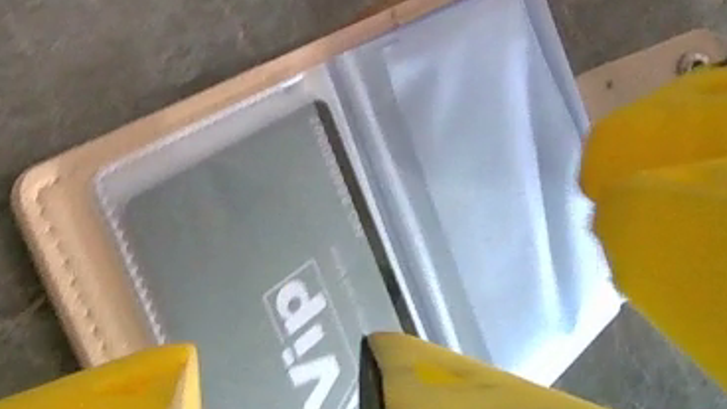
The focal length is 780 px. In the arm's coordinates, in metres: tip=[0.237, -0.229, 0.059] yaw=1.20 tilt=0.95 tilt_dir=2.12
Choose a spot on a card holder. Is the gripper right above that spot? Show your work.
Card holder: pixel (50, 236)
Spot straight below the gripper: (96, 353)
Error right in the image ≈ -0.010 m
Error up in the image ≈ 0.018 m
Image right, in the arm's axes = (cos(yaw), sin(yaw)) = (cos(1.20), sin(1.20)) = (0.362, 0.932)
Image up, in the arm's axes = (-sin(yaw), cos(yaw)) = (-0.932, 0.362)
Move = error right · image right + error up · image up = -0.010 · (0.362, 0.932) + 0.018 · (-0.932, 0.362) = (-0.020, -0.003) m
New position = tip + move = (0.237, -0.229) + (-0.020, -0.003) = (0.217, -0.232) m
Length of the move = √((-0.020)² + (-0.003)²) = 0.02022 m
Lined up (within 0.02 m)? 0.02022 ≥ 0.02, so no
